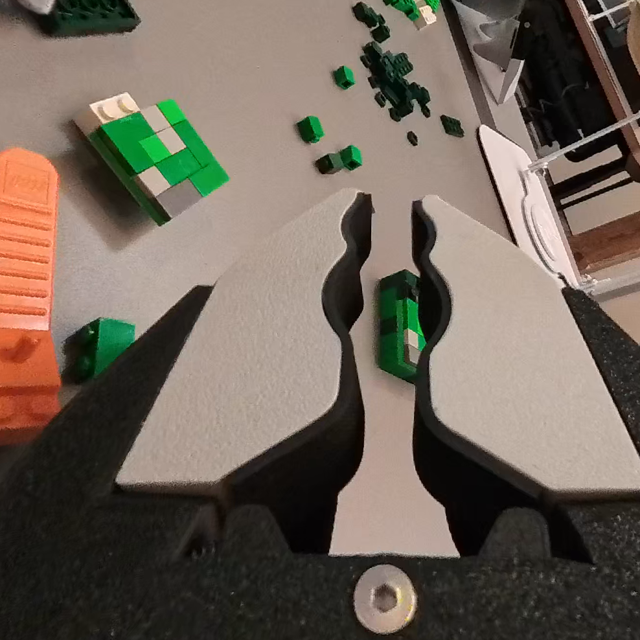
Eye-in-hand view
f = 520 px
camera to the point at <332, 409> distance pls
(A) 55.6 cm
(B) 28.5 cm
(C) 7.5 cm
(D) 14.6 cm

(C) 7.5 cm

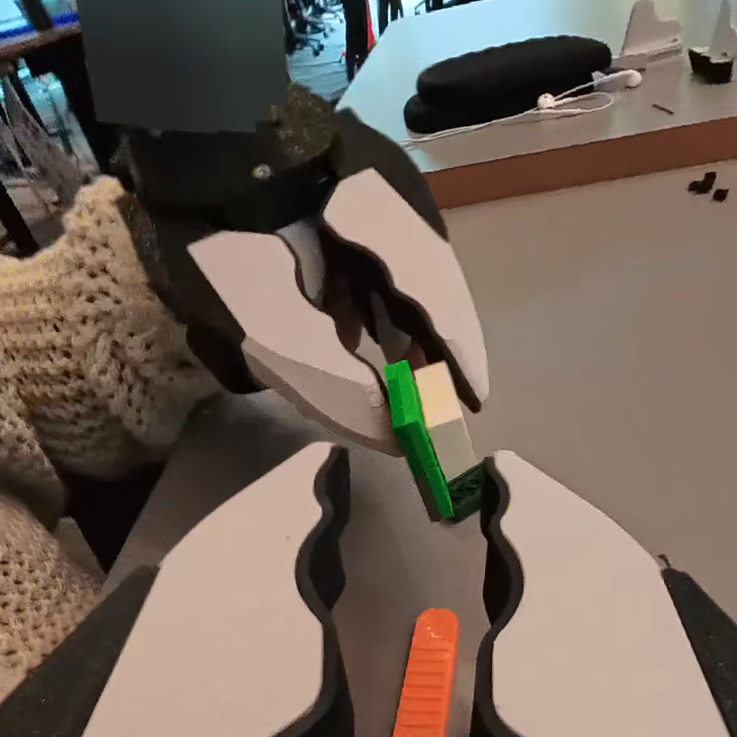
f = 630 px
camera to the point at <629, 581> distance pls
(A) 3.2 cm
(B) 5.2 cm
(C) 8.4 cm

(C) 8.4 cm

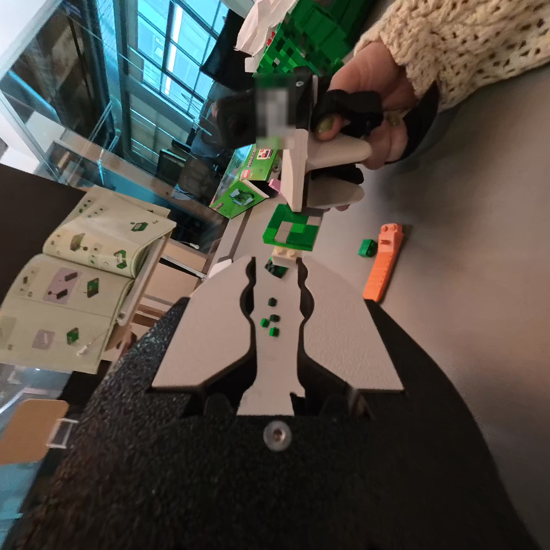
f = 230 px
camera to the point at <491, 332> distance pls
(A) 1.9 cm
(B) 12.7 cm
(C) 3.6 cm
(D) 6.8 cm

(B) 12.7 cm

